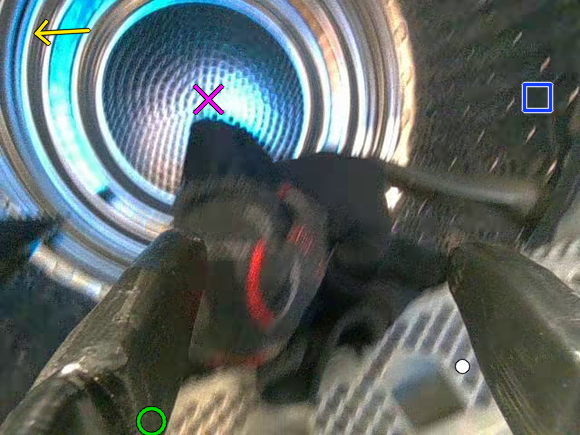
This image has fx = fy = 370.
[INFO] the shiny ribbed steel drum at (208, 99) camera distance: 59 centimetres.
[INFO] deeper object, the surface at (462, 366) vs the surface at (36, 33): The surface at (36, 33).
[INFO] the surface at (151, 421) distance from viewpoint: 6 centimetres.
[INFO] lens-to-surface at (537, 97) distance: 35 centimetres.
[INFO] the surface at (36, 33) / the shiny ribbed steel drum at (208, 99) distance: 23 centimetres.
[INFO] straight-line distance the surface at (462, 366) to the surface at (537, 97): 30 centimetres.
